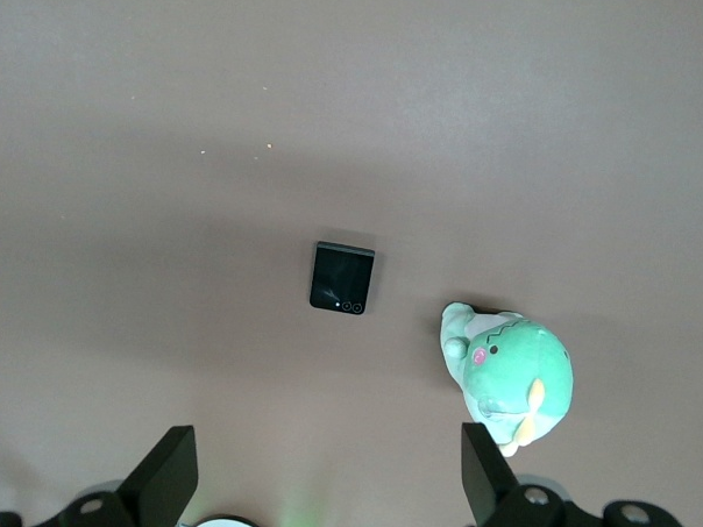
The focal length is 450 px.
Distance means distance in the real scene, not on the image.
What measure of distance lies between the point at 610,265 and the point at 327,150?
36.7 cm

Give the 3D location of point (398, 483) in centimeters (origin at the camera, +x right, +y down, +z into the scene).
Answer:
(6.9, 32.1, 65.0)

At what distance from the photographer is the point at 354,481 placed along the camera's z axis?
0.655m

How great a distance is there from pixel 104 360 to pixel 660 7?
31.29 inches

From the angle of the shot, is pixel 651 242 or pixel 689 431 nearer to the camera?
pixel 651 242

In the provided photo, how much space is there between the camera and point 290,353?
604 millimetres

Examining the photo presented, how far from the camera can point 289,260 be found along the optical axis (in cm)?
56.8

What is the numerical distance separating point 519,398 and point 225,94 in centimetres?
44.8

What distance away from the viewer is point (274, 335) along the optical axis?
0.599 m

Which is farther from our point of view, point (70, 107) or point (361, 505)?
point (361, 505)

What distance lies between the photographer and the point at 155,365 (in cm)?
62.6

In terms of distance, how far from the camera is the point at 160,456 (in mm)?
127

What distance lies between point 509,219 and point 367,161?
0.596 ft

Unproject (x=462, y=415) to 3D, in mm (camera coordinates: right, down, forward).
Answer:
(152, 209, 610)

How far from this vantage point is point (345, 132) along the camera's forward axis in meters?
0.519

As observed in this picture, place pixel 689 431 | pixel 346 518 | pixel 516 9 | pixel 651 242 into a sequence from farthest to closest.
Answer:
pixel 346 518
pixel 689 431
pixel 651 242
pixel 516 9

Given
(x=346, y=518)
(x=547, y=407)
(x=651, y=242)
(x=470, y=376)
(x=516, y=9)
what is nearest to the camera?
(x=547, y=407)

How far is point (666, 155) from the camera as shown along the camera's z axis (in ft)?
1.632

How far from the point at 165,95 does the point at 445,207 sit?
35.0 centimetres

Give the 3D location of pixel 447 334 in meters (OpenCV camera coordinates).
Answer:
(0.112, 0.082, 0.521)

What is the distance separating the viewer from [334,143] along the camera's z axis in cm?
52.4

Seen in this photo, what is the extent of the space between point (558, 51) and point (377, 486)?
24.06 inches

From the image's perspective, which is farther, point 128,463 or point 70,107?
point 128,463
